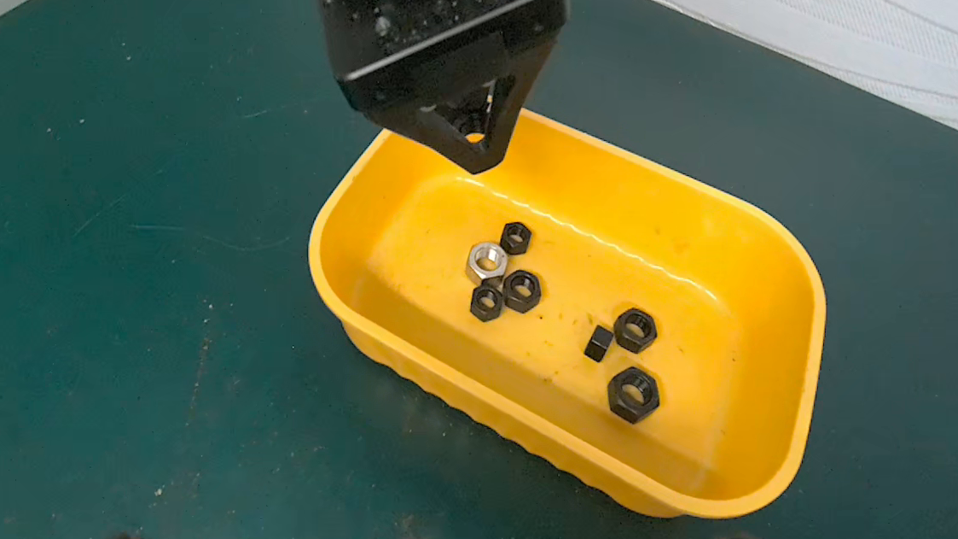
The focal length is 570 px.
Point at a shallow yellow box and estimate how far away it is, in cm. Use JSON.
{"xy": [641, 237], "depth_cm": 36.2}
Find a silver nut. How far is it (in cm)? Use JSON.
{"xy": [488, 259], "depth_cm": 36.9}
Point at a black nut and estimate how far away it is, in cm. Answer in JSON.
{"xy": [635, 397], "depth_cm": 32.3}
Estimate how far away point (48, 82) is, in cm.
45.8
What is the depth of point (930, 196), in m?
0.420
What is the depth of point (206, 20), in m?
0.511
